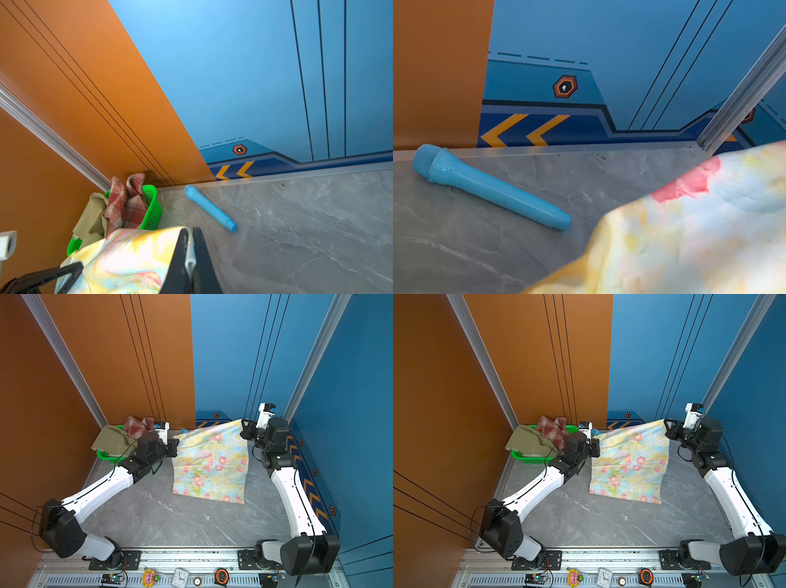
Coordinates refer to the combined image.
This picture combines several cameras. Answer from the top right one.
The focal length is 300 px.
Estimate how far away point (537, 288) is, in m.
0.09
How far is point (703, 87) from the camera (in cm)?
65.7
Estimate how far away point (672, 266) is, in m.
0.11
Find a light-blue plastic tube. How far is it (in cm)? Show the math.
Location: (490, 186)
Opposite edges: (414, 156), (569, 214)
Span in the image = √((569 − 414)² + (214 − 156)²) = 165 px
Actual span ≈ 22.6 cm
Distance = focal length × actual span / span in the image = 300 × 22.6 / 165 = 41.1 cm
